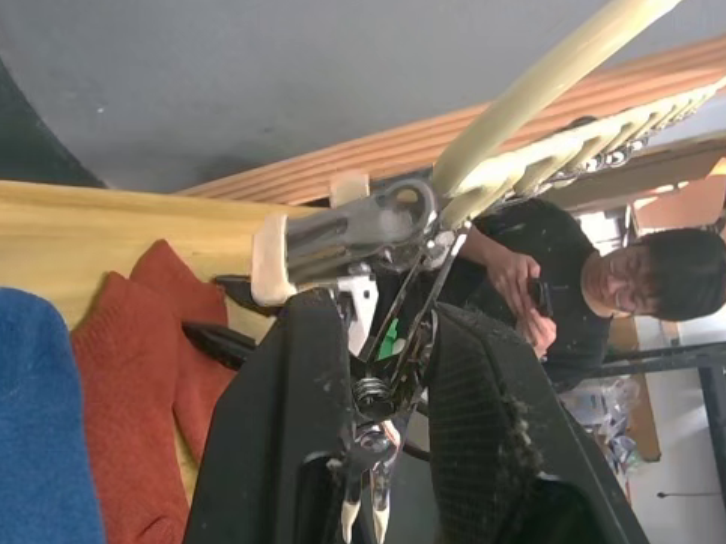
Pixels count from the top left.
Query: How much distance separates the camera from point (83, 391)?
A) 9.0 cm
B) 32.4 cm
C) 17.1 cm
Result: B
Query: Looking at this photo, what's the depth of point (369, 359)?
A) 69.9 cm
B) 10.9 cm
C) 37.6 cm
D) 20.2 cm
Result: B
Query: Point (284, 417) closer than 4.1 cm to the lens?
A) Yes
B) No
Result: B
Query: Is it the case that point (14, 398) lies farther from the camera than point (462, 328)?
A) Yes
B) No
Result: A
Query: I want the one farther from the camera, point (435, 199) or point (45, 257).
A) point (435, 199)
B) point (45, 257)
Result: B
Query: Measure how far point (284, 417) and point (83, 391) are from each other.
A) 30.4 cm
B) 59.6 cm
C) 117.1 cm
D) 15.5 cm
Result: A
